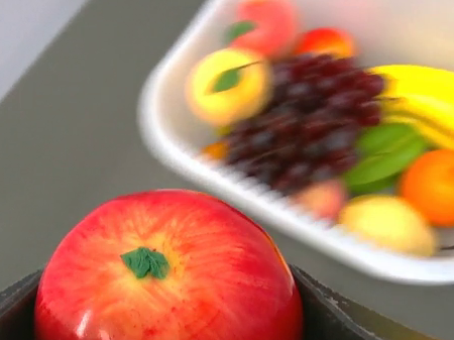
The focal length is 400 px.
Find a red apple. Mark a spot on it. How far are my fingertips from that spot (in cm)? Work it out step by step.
Where the fingertips would meet: pixel (171, 273), depth ≈ 14.9 cm
Red apple: pixel (166, 322), depth ≈ 9.1 cm
Forward = object depth - fingertip depth = 9.1 - 14.9 = -5.8 cm
Right of the fingertips ≈ 0.0 cm
Down from the fingertips ≈ 0.4 cm
Total distance = √(forward² + right² + down²) = √((-5.8)² + 0.0² + 0.4²) = 5.8 cm
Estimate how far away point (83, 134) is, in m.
0.578
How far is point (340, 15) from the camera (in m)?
0.427
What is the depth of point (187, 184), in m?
0.503
